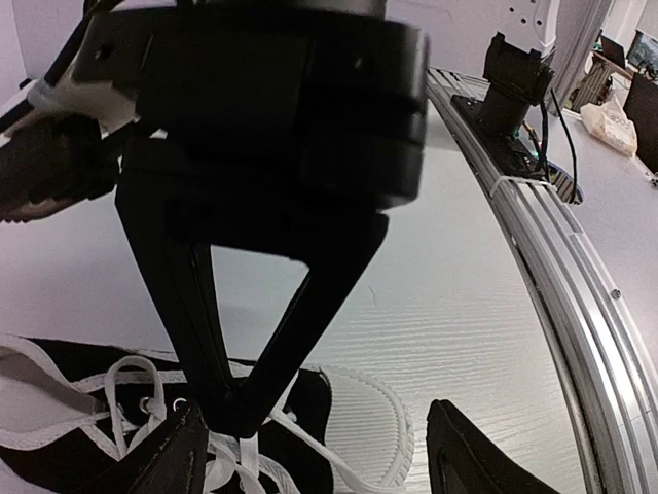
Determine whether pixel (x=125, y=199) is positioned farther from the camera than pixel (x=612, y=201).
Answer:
no
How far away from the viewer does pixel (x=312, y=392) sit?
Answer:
6.1 inches
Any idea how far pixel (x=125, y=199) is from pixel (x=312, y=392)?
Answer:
4.8 inches
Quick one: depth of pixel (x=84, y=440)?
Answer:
4.0 inches
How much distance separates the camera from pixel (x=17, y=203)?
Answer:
3.6 inches
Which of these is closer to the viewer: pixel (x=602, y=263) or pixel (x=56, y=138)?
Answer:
pixel (x=56, y=138)
